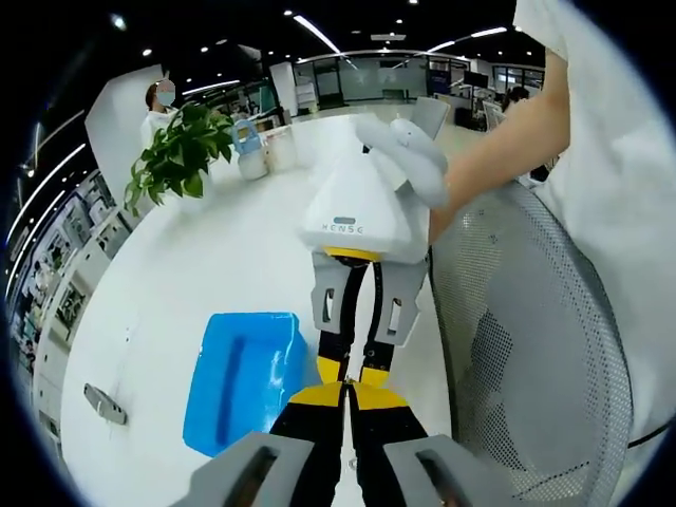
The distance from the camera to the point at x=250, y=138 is 53 centimeters.
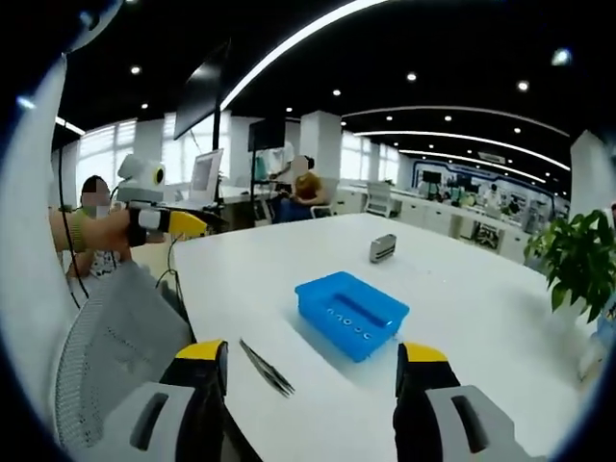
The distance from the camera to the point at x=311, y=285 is 37 centimeters.
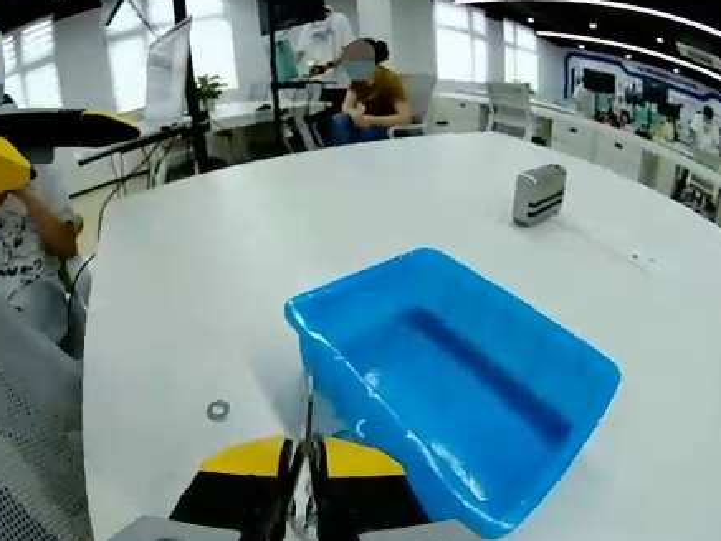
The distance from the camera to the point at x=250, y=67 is 363 centimeters.
